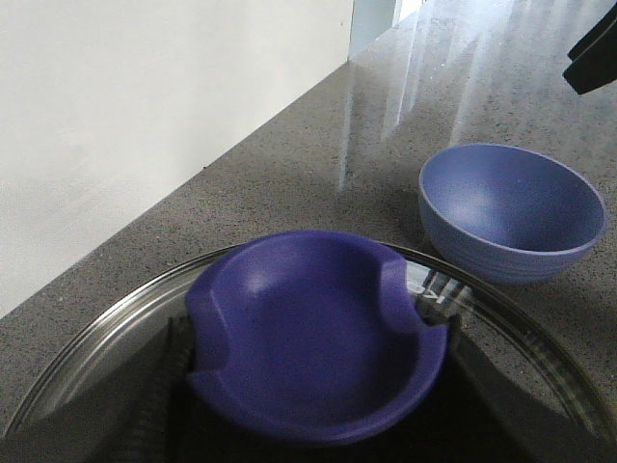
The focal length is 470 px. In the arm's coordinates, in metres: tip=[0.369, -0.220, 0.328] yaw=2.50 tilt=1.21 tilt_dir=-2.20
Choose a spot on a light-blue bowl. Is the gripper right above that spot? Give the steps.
Light-blue bowl: pixel (508, 214)
Spot straight below the gripper: (307, 347)
Error right in the picture ≈ 0.196 m
Error up in the picture ≈ 0.280 m
Picture right, in the arm's axes = (cos(yaw), sin(yaw)) = (cos(2.50), sin(2.50)) = (-0.801, 0.598)
Picture up, in the arm's axes = (-sin(yaw), cos(yaw)) = (-0.598, -0.801)
Move = error right × picture right + error up × picture up = 0.196 × (-0.801, 0.598) + 0.280 × (-0.598, -0.801) = (-0.324, -0.107) m
Target = tip + move = (0.369, -0.220) + (-0.324, -0.107) = (0.045, -0.327) m
Distance to move = √((-0.324)² + (-0.107)²) = 0.341 m
Lined up (within 0.02 m)? 0.341 ≥ 0.02, so no
